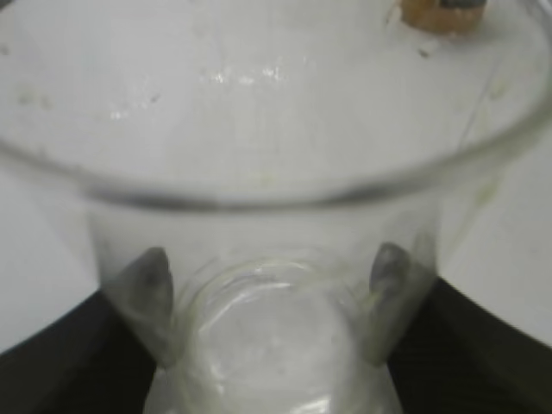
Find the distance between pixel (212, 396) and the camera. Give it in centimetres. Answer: It's about 10.2 cm away.
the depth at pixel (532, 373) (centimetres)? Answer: About 6.3 cm from the camera.
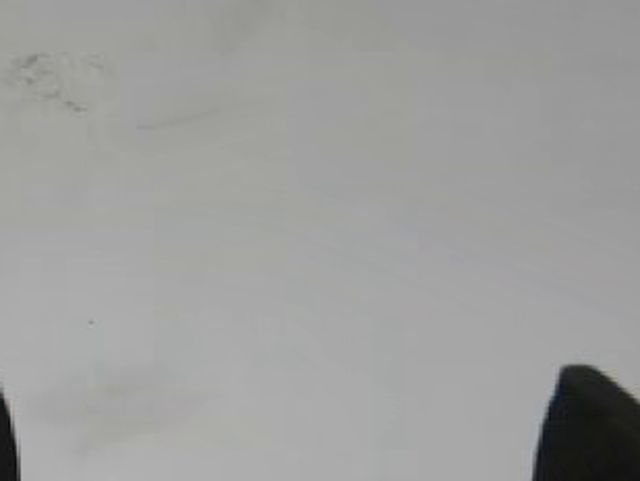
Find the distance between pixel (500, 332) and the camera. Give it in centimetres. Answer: It's about 38.9 cm away.
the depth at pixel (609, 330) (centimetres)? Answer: About 38.9 cm from the camera.
